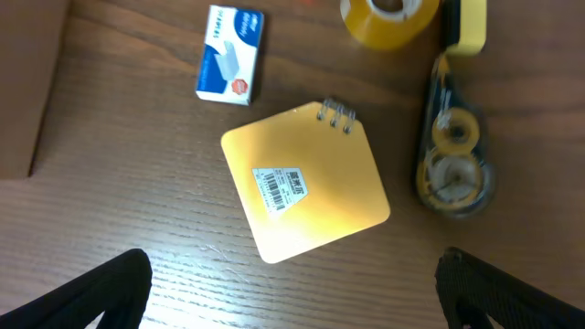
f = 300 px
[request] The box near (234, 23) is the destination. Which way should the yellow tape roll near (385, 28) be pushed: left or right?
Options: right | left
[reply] left
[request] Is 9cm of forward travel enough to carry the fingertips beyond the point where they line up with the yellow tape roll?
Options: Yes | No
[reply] No
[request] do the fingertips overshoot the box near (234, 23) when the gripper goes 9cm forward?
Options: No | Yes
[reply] No
